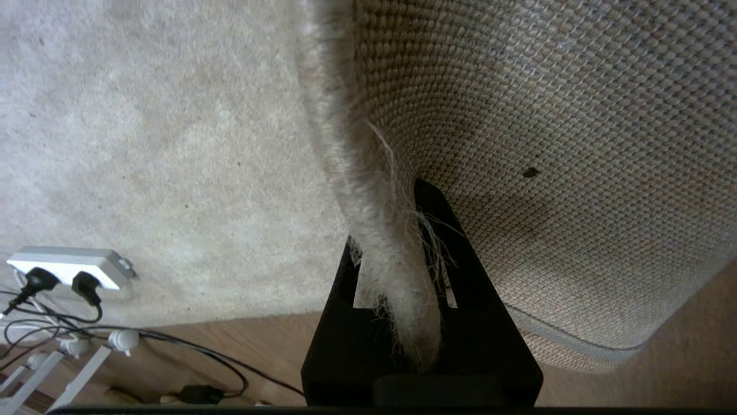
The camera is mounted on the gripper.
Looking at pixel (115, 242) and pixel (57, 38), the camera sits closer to pixel (57, 38).
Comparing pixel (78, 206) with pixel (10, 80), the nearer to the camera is pixel (10, 80).
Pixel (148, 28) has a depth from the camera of 27.8 centimetres.
